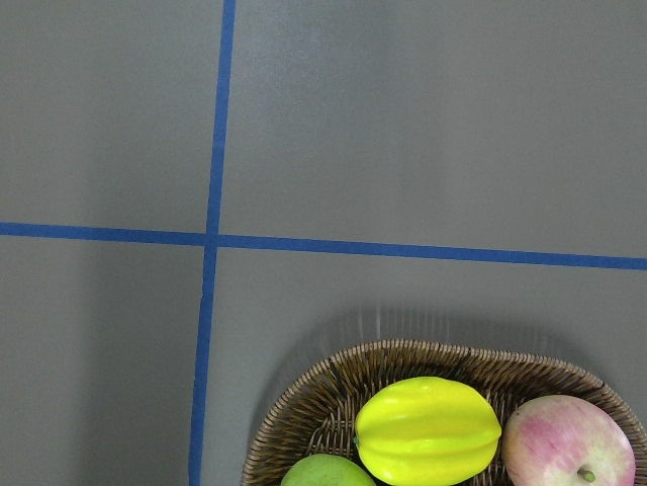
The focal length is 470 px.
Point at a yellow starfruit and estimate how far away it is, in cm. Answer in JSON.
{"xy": [427, 430], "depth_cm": 31.9}
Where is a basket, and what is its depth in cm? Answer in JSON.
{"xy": [324, 400], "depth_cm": 36.1}
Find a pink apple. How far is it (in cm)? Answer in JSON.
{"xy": [566, 446], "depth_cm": 30.1}
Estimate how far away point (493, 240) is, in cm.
39.6
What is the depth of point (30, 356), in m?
0.360
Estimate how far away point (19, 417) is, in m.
0.356
